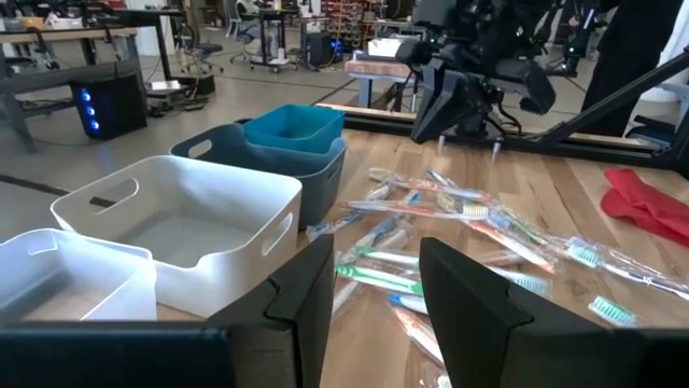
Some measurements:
Prompt: how far do the fingers have to go forward to get to the toothbrush located at (608, 310)
No need to be exact.
Response: ~163mm

Prompt: How much up-down offset separates the toothbrush located at (608, 310) from the TCP's approach line in the tool frame? No need to be exact.
Response: 148mm down

Prompt: What's the camera's distance to the white bin located at (209, 213)? No need to be exact.
Response: ~426mm

Prompt: How much lateral travel brings the tool tip in line with the toothbrush located at (608, 310)? No need to be exact.
Response: 226mm to the right

Prompt: To get my fingers lined up with the white bin located at (209, 213), which way and how far do I move sideways? No need to be exact.
Response: 180mm to the left

